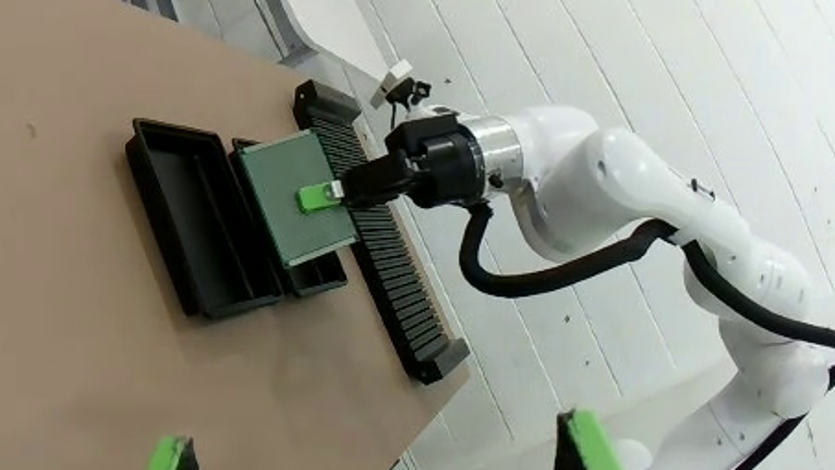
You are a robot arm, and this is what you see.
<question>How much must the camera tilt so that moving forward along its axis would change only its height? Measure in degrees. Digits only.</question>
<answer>74</answer>
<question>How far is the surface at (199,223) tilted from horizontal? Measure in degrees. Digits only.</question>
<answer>1</answer>
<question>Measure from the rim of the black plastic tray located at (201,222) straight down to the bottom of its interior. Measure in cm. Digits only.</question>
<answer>2.7</answer>
